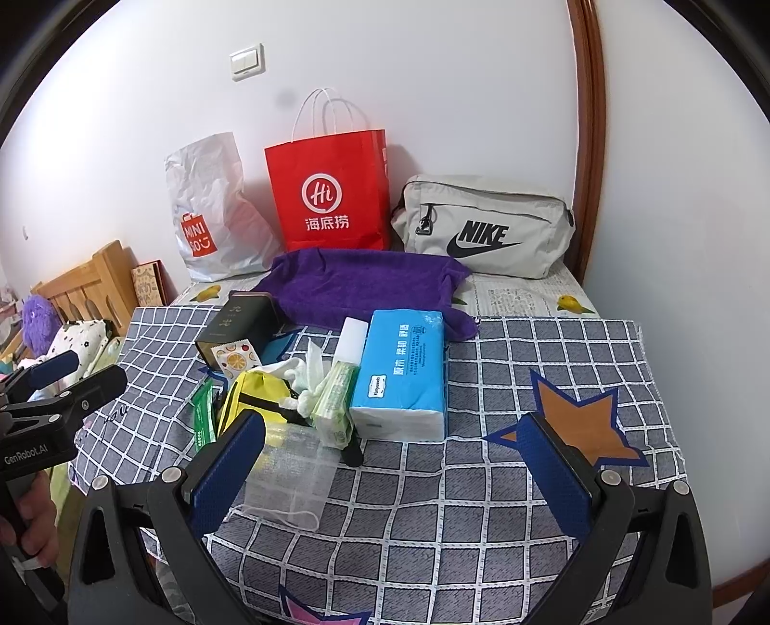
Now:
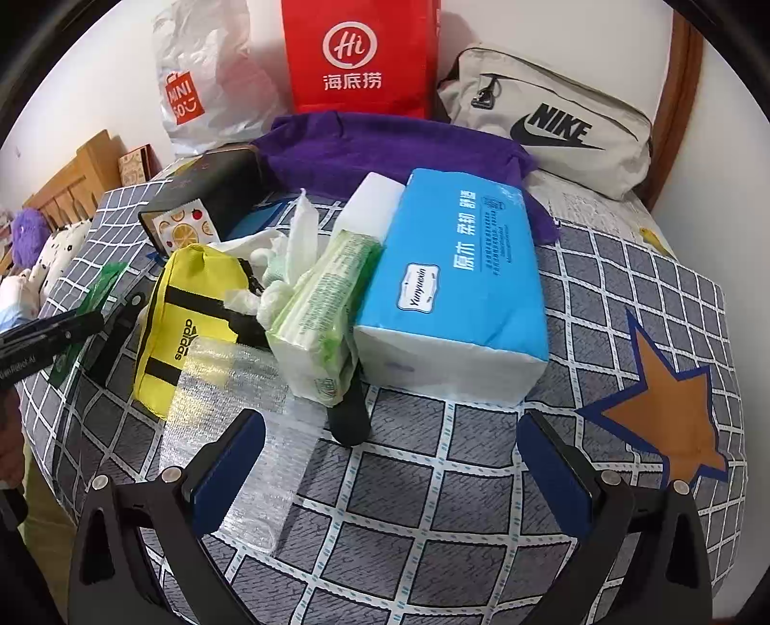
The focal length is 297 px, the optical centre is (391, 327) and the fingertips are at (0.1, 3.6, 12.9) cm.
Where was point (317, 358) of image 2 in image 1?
[335, 421]
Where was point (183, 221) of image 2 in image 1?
[235, 351]
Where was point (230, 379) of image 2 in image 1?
[285, 441]
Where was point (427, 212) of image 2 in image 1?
[381, 342]
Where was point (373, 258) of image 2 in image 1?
[354, 375]
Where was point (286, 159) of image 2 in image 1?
[291, 302]
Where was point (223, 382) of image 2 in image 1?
[281, 443]
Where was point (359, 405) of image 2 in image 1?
[356, 448]
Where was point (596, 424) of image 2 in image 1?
[497, 444]
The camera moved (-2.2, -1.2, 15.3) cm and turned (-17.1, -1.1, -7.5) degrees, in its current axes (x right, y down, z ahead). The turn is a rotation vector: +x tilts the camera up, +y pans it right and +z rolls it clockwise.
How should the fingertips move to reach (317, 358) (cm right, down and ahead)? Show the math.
Match in image 1: (335, 421)
Lens distortion: too large to triangulate
Depth ≈ 10.9 cm
Right of the camera = (x - centre x) · depth / focal length = (317 - 391) · 10.9 / 297 = -2.7 cm
Down from the camera = (y - centre y) · depth / focal length = (358 - 327) · 10.9 / 297 = 1.1 cm
From the fingertips = (right, down, depth) - fingertips = (-2.7, 1.1, 10.9) - (0.1, 3.6, 12.9) = (-2.8, -2.5, -2.0) cm
Between the fingers? no
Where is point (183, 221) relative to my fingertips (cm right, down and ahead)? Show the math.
Match in image 1: (235, 351)
Lens distortion: too large to triangulate
Depth ≈ 18.4 cm
Right of the camera ≈ -16.7 cm
Down from the camera ≈ -8.5 cm
From the fingertips = (right, down, depth) - fingertips = (-16.7, -8.5, 18.4) - (0.1, 3.6, 12.9) = (-16.8, -12.1, 5.5) cm
Between the fingers? no
